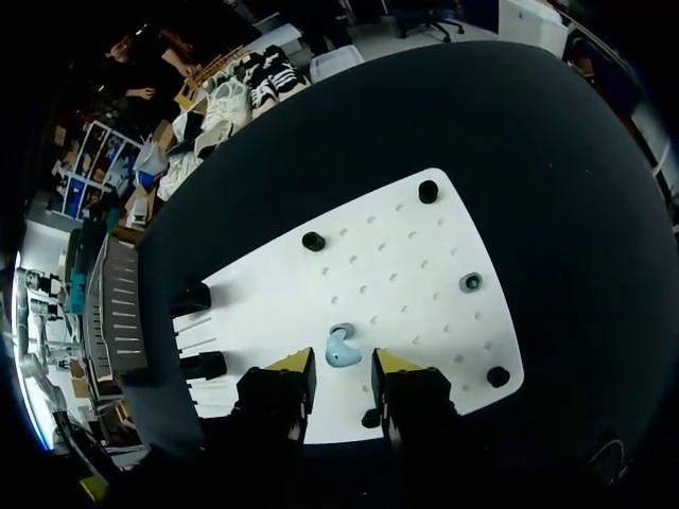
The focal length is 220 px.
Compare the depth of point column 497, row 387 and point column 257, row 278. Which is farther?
point column 257, row 278
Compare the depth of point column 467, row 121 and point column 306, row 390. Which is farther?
point column 467, row 121
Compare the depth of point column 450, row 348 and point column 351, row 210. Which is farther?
point column 351, row 210
